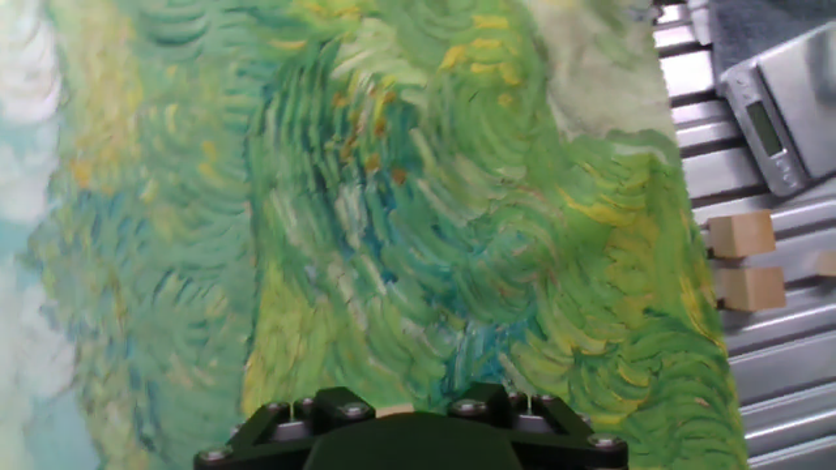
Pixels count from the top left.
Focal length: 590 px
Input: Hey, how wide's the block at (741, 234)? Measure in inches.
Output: Around 1.2 inches, I'd say.
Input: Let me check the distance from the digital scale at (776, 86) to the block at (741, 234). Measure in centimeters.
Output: ~10.8 centimeters
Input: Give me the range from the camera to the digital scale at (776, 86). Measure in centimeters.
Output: The digital scale at (776, 86) sits about 41.3 centimeters away.
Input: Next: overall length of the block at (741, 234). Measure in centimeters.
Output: It's 4.3 centimeters long.
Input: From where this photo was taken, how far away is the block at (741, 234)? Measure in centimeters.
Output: Roughly 40.3 centimeters from the viewpoint.
